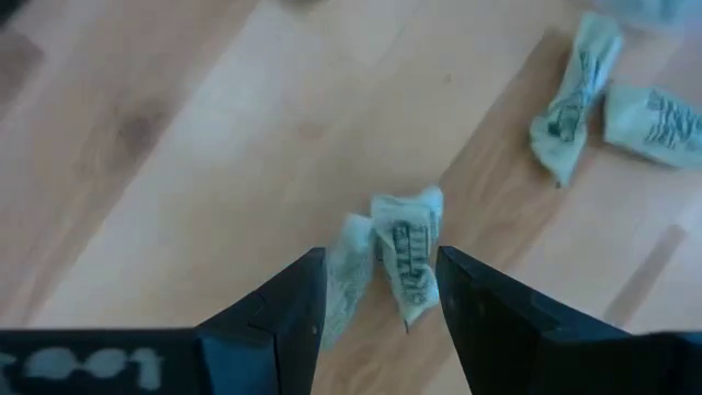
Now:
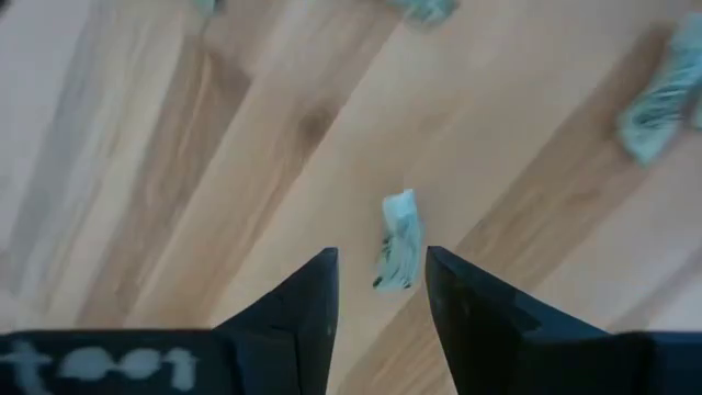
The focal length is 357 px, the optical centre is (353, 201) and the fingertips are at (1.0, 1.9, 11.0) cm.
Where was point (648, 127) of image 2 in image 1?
[560, 141]
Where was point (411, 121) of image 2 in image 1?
[282, 127]
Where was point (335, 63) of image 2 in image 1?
[173, 43]
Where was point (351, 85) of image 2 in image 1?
[198, 74]
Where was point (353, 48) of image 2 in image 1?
[198, 27]
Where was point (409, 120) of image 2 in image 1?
[279, 126]
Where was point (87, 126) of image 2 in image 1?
out of view
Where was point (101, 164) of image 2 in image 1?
out of view
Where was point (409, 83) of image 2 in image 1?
[279, 79]
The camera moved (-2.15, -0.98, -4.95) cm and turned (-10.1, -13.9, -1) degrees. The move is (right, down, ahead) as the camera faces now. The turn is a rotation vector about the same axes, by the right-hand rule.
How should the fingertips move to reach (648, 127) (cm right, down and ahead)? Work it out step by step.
Match in image 1: (560, 141)
Lens distortion: small
With the camera's turn undone = (560, 141) rotated by (10.1, 13.9, 1) degrees = (717, 58)
Disparity in x = 717 − 648 = 69 px
Pixels from centre = 717 − 353 = 364 px
Depth = (focal length × move right − pixels from centre × move ahead) ÷ disparity = (357 × (-2.15) − 364 × (-4.95)) ÷ 69 = (-767.55 − (-1801.8)) ÷ 69 = 1034.25 ÷ 69 = 15.0 cm
Right of the camera ≈ 12.6 cm
Down from the camera ≈ -3.1 cm
From the fingertips = (right, down, depth) − fingertips = (12.6, -3.1, 15.0) − (1.0, 1.9, 11.0) = (11.6, -5.0, 4.0) cm
Is that point where the fingertips would close? no
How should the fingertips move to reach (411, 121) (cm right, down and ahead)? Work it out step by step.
Match in image 1: (282, 127)
Lens distortion: small
With the camera's turn undone = (282, 127) rotated by (10.1, 13.9, 1) degrees = (370, 59)
Disparity in y = 59 − 121 = -62 px
Pixels from centre = 59 − 201 = -142 px
Depth = (focal length × move down − pixels from centre × move ahead) ÷ disparity = (357 × (-0.98) − (-142) × (-4.95)) ÷ (-62) = (-349.86 − 702.9) ÷ (-62) = -1052.76 ÷ (-62) = 17.0 cm
Right of the camera = (x − centre x) × depth ÷ focal length = (411 − 353) × 17.0 ÷ 357 = 2.8 cm
Down from the camera = (y − centre y) × depth ÷ focal length = (121 − 201) × 17.0 ÷ 357 = -3.8 cm
From the fingertips = (right, down, depth) − fingertips = (2.8, -3.8, 17.0) − (1.0, 1.9, 11.0) = (1.8, -5.7, 6.0) cm
Is that point where the fingertips would close? no
